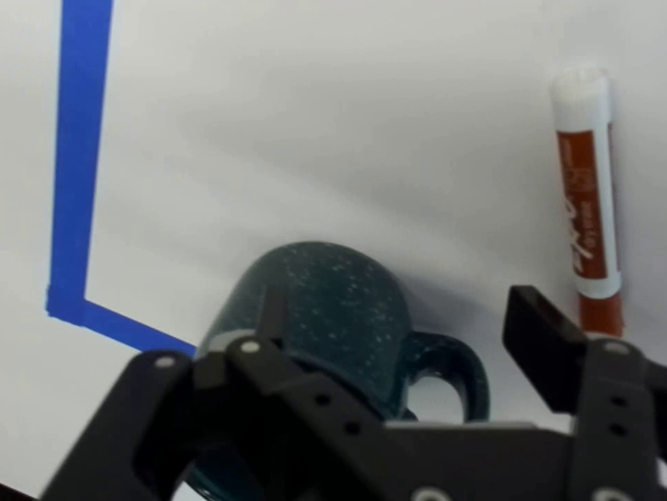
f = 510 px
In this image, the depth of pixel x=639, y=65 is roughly one hundred ninety-one millimetres.
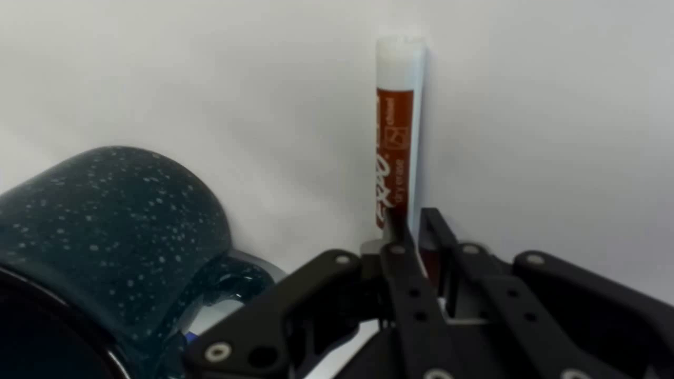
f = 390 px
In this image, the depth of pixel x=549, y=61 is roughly one hundred fifty millimetres.
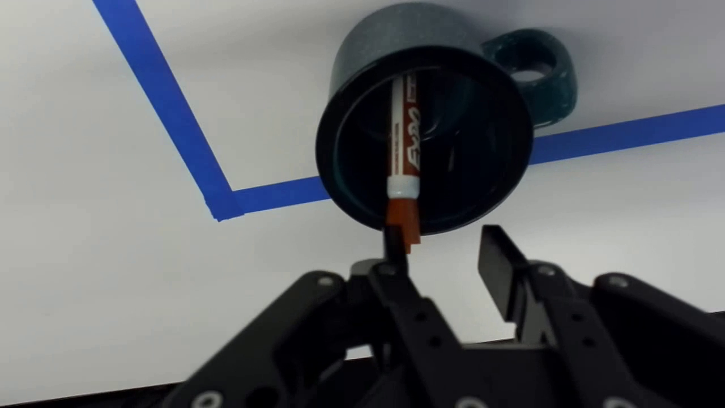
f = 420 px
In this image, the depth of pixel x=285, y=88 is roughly two hundred seventy-three millimetres.
